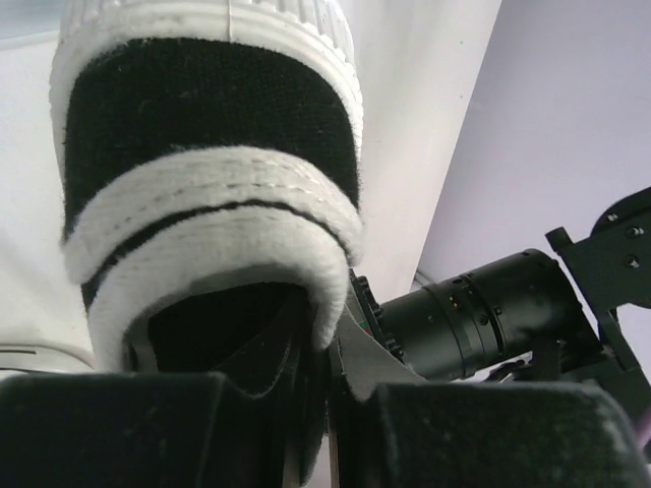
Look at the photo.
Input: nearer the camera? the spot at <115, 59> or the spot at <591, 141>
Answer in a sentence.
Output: The spot at <115, 59> is the nearer one.
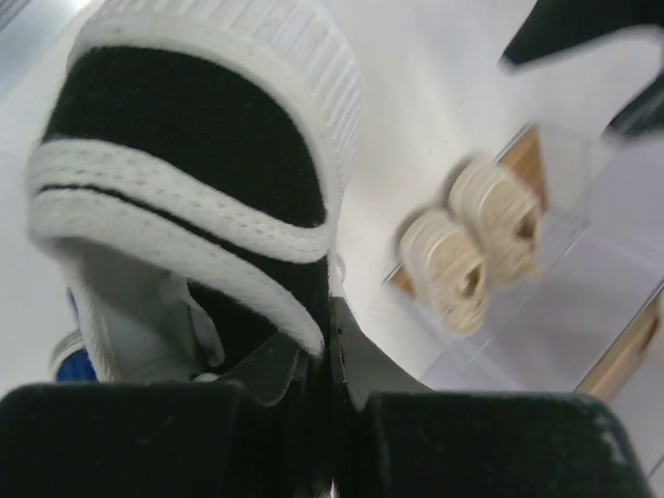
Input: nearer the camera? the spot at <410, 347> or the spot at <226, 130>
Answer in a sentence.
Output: The spot at <226, 130> is the nearer one.
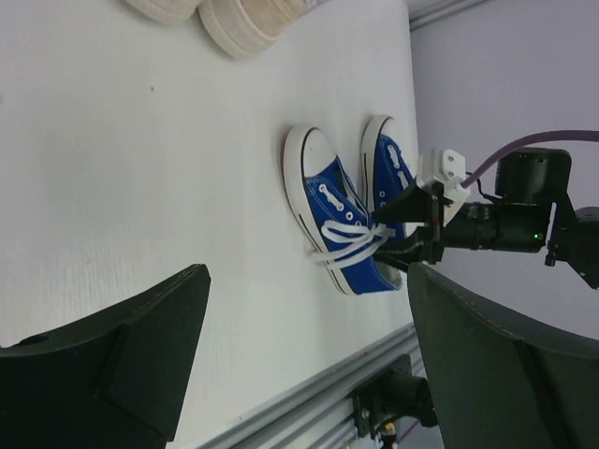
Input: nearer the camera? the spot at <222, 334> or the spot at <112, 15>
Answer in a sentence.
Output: The spot at <112, 15> is the nearer one.
